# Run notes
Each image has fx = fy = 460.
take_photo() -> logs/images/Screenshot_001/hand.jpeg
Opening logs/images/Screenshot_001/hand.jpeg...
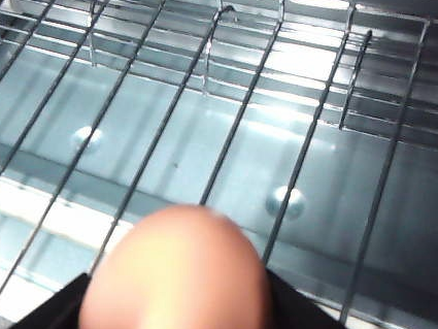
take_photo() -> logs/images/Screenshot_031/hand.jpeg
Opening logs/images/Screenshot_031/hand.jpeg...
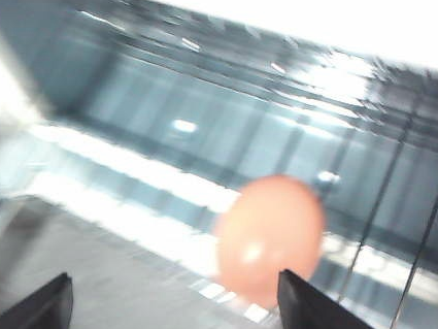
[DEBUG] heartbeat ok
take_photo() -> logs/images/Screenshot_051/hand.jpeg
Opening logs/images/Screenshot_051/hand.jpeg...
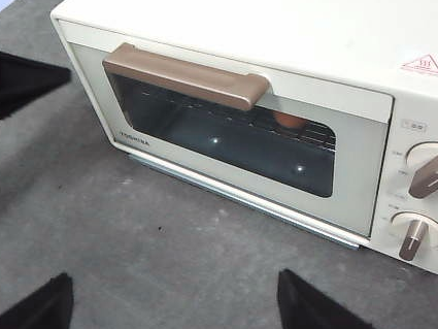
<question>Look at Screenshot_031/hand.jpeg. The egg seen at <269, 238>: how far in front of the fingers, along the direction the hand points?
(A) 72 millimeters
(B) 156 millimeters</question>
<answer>A</answer>
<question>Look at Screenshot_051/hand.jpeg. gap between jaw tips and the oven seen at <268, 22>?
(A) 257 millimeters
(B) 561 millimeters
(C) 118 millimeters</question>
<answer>A</answer>
